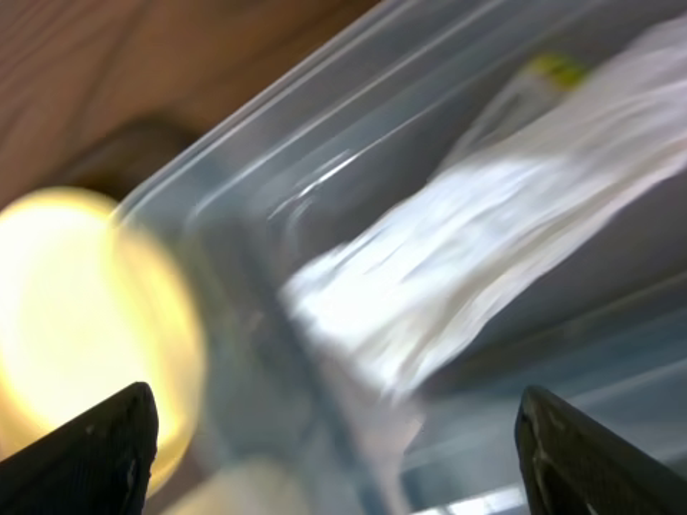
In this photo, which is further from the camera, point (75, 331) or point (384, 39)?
point (75, 331)

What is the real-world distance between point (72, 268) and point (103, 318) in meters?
0.037

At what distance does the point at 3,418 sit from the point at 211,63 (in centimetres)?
26.7

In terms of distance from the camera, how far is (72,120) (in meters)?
0.274

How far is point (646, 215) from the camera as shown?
0.638 feet

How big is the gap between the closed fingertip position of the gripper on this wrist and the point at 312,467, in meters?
0.181

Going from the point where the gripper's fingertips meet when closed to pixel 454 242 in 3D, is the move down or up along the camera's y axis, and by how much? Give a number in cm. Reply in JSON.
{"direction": "up", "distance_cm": 4.0}

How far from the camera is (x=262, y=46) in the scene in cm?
23.5

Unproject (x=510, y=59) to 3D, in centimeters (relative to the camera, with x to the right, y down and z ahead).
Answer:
(7.2, -8.6, 20.3)

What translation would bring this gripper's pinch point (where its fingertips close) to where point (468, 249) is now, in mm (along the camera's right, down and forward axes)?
(51, -38, 86)

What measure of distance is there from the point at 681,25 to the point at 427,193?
0.329 feet

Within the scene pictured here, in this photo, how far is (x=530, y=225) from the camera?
0.573 ft

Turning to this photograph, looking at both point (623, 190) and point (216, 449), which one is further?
point (216, 449)

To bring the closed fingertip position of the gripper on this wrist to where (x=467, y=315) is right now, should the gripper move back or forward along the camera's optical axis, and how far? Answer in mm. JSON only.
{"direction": "forward", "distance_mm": 101}

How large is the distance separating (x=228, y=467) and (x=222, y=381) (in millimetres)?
53

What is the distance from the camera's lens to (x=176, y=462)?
0.264m

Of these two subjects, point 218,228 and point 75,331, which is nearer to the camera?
point 218,228

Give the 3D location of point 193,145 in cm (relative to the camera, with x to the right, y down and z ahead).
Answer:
(-8.0, -6.0, 24.7)

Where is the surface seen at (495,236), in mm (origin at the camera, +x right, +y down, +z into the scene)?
(58, -8, 178)

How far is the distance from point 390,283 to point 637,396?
0.123m

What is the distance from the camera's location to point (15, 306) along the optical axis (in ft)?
0.944

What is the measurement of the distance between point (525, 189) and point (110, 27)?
0.243 meters

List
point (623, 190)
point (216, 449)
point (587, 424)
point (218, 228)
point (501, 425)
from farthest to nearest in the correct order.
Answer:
point (216, 449)
point (218, 228)
point (501, 425)
point (623, 190)
point (587, 424)

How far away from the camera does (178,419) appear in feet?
0.897

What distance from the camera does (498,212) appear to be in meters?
0.173

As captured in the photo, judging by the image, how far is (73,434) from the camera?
0.073 meters

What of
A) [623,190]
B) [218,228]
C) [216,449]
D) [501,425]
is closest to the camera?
[623,190]
